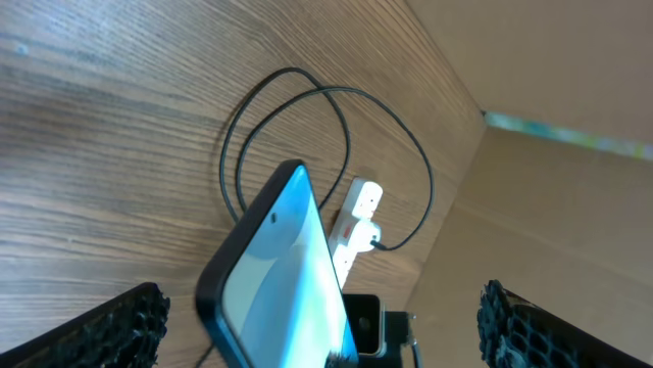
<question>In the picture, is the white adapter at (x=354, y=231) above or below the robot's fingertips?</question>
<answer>above</answer>
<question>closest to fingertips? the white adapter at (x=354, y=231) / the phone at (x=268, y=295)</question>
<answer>phone</answer>
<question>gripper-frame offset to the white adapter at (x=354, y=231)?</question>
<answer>right by 39 mm / down by 201 mm / forward by 332 mm</answer>
